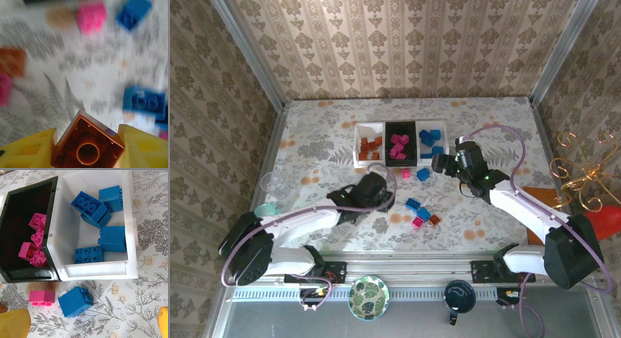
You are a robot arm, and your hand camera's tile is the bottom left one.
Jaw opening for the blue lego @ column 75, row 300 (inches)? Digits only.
1.9
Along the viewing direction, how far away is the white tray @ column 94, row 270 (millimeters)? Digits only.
213
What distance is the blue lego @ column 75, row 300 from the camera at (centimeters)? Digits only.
21.6
